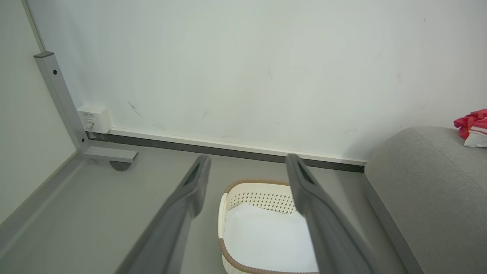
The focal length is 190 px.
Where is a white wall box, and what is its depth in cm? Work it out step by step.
Position in the image: (94, 118)
Edges: (94, 104), (94, 132)
Apparent size = 132 - 104 = 28 px
Actual size ≈ 10.2 cm
Distance = focal length · actual size / apparent size = 190 · 10.2 / 28 = 69.2 cm
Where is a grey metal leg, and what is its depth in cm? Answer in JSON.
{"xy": [57, 95], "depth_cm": 47.6}
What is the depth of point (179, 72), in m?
0.60
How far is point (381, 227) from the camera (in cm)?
63.8
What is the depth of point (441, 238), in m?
0.40
